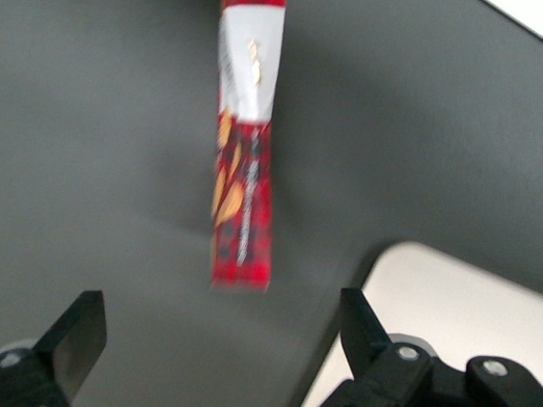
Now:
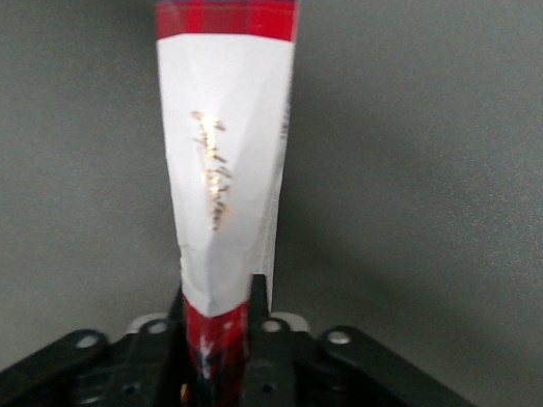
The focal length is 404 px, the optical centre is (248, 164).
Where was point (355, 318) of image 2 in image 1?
[311, 162]
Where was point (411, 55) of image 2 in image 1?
[343, 7]
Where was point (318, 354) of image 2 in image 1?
on the gripper
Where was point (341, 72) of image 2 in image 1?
[302, 18]
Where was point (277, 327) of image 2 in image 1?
on the gripper
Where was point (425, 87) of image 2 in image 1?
[351, 26]
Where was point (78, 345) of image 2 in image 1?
on the gripper
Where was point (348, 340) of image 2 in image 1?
on the gripper
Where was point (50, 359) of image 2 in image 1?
on the gripper
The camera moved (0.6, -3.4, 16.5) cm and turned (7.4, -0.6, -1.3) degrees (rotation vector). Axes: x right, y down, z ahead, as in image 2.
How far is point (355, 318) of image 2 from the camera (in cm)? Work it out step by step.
Match in image 1: (311, 162)
Lens distortion: small
With the camera's turn undone = (311, 162) rotated by (-7.4, 0.6, 1.3) degrees = (315, 216)
Parallax in y = 216 - 318 = -102 px
Pixels from centre = 216 - 164 = 52 px
Depth = (focal length × move down - pixels from centre × move ahead) / parallax = (404 × (-3.4) - 52 × 16.5) / (-102) = (-1373.6 - 858) / (-102) = -2231.6 / (-102) = 21.9 cm
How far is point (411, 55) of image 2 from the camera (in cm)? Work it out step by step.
Match in image 1: (343, 7)
Lens distortion: small
With the camera's turn undone = (343, 7) rotated by (-7.4, 0.6, 1.3) degrees = (346, 66)
Parallax in x = 346 - 411 = -65 px
Pixels from centre = 346 - 248 = 98 px
Depth = (focal length × move right - pixels from centre × move ahead) / parallax = (404 × 0.6 - 98 × 16.5) / (-65) = (242.4 - 1617) / (-65) = -1374.6 / (-65) = 21.1 cm
